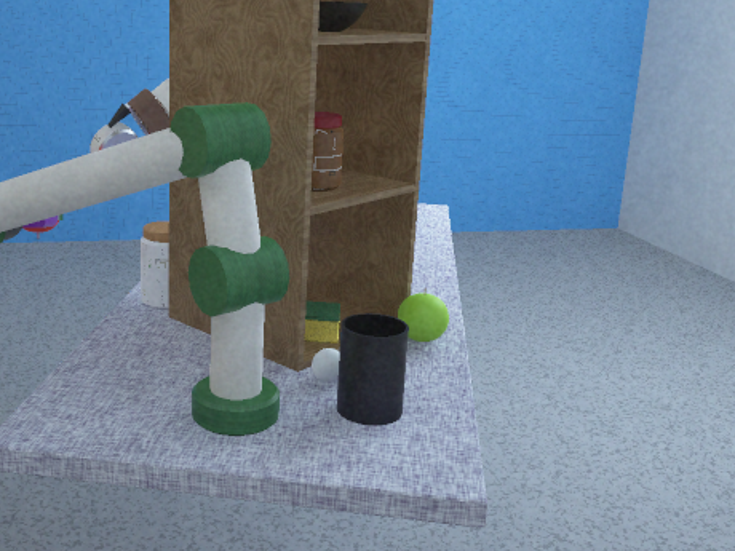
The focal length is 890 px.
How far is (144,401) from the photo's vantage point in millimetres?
1039

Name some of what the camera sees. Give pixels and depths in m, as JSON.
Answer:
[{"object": "ball", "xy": [326, 364], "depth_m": 1.105}, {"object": "mug", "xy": [371, 368], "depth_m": 1.007}]

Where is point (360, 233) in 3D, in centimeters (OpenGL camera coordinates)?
(-1.1, 6.2, -134.0)

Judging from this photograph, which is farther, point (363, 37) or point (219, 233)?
point (363, 37)

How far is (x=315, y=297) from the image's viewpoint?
4.586 ft

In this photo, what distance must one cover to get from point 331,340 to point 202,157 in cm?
39.6

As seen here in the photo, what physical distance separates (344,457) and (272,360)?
25.8cm

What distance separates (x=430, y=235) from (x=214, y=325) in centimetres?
92.7

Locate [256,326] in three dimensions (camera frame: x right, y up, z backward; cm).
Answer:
(-12.0, -5.6, -97.0)

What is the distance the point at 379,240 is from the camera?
132.0 centimetres

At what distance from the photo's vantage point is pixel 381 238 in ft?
4.32

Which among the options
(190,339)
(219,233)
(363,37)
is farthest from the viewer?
(190,339)

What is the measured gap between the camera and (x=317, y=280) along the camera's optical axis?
4.644ft

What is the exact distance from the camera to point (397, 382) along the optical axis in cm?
102.6

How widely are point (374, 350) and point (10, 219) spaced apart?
1.483 ft

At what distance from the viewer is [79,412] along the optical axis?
999mm

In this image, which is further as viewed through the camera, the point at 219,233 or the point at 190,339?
the point at 190,339

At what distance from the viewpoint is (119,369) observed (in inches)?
43.97
